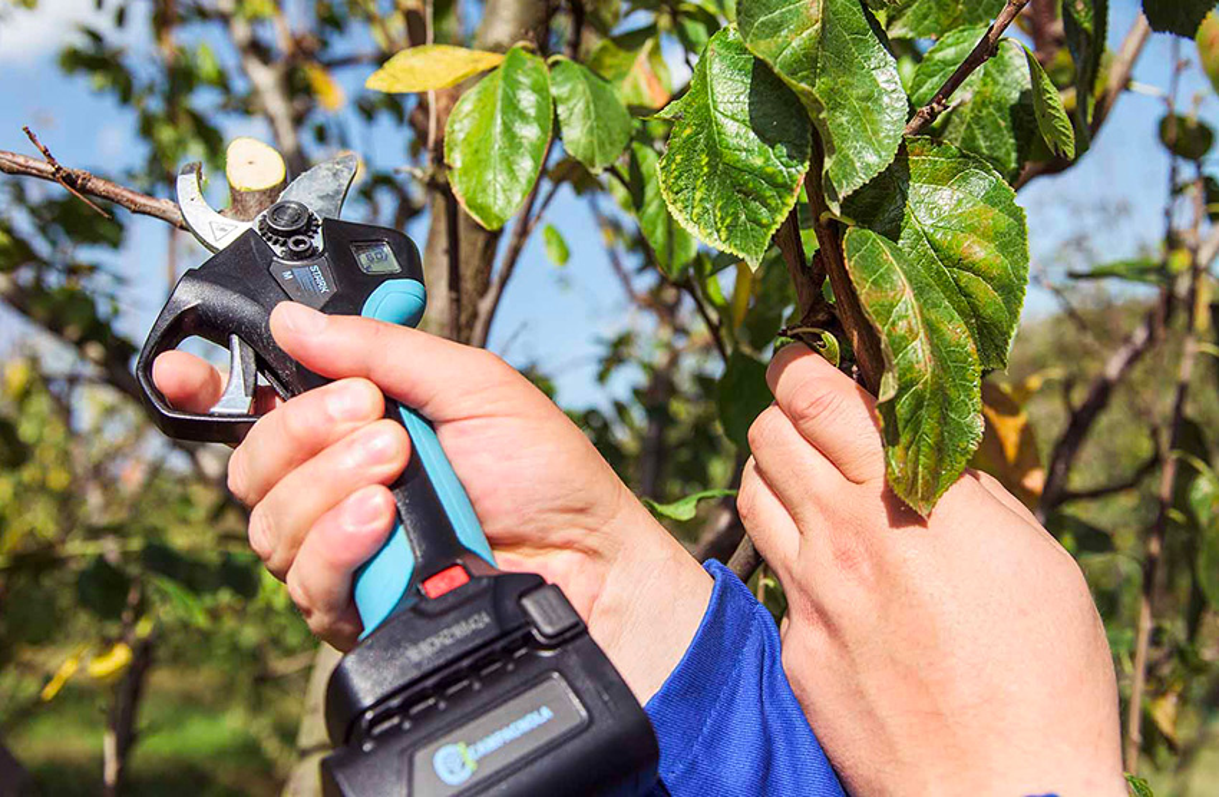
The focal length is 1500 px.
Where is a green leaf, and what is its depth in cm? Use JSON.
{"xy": [918, 369], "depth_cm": 35.9}
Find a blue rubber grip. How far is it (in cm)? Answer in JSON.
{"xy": [436, 466], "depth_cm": 41.9}
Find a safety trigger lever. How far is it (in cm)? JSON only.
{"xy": [238, 380], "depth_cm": 43.2}
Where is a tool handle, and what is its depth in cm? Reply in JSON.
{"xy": [418, 515], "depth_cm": 40.5}
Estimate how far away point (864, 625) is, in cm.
40.3
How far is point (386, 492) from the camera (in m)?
0.402
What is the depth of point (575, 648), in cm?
38.7
